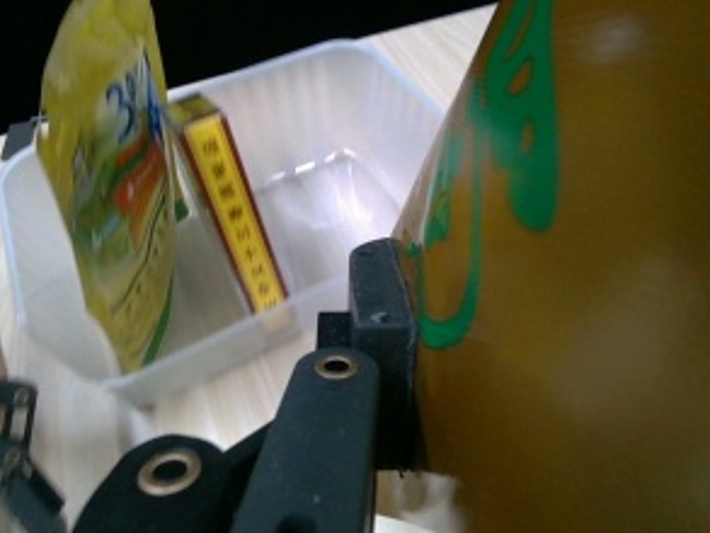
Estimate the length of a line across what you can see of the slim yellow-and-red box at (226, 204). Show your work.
Real size ≈ 2.0 cm
Endpoints: (212, 210), (250, 196)
Size in the image = √((250 - 212)² + (210 - 196)²) = 40 px
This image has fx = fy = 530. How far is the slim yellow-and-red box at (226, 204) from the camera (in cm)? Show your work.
Distance = focal length × real size / size in the image = 530 × 2.0 / 40 = 26.5 cm
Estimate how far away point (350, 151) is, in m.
0.408
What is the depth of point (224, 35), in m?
0.877
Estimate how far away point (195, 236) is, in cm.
37.2
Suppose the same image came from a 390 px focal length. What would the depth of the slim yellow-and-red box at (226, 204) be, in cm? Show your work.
Distance = focal length × real size / size in the image = 390 × 2.0 / 40 = 19.5 cm
